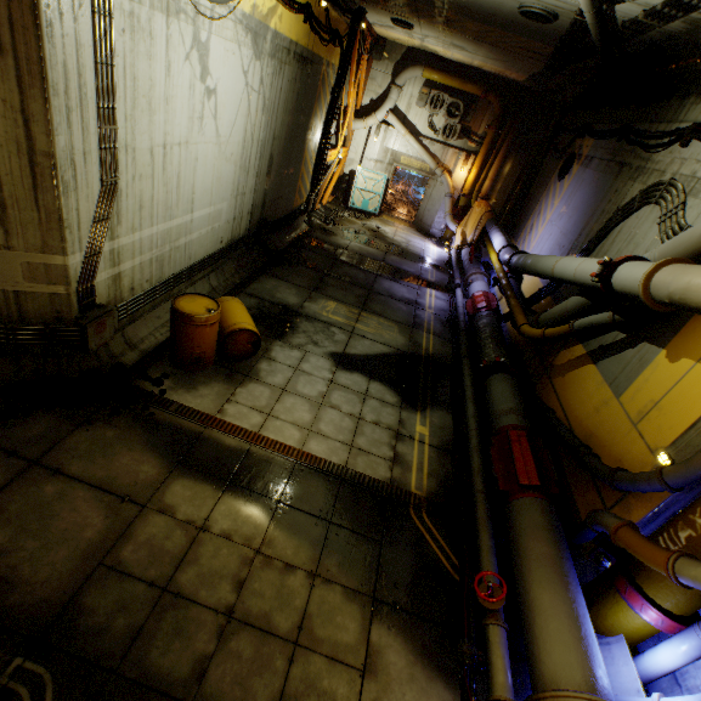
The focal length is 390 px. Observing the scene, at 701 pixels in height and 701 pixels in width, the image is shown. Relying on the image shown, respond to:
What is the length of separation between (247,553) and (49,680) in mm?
1974

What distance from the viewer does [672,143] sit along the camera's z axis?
7.58m

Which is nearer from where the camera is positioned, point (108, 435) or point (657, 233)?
point (108, 435)

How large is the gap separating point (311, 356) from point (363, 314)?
295cm

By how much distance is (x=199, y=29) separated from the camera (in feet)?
19.4

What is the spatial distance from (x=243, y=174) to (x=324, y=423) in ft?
20.4

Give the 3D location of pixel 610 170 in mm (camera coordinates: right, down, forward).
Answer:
(6270, -4344, 9726)

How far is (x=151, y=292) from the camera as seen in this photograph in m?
7.01

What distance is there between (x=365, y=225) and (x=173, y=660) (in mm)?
17653

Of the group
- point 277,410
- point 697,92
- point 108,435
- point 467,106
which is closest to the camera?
point 108,435

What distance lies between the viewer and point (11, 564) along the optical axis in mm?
3776

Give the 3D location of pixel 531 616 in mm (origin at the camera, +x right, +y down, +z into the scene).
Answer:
(2074, 3060, 4496)

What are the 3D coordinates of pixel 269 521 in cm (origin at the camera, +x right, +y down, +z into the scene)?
(-107, 224, 500)

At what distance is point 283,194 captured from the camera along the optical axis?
40.8 feet

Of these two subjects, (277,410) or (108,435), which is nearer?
(108,435)

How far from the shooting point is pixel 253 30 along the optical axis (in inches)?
290

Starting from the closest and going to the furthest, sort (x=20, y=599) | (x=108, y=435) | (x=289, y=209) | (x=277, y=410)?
1. (x=20, y=599)
2. (x=108, y=435)
3. (x=277, y=410)
4. (x=289, y=209)

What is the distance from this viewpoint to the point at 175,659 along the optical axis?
11.8 feet

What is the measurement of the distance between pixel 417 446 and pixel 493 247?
969 centimetres

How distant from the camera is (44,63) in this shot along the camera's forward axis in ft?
12.6

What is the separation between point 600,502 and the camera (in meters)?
5.94

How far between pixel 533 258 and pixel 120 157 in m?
8.22
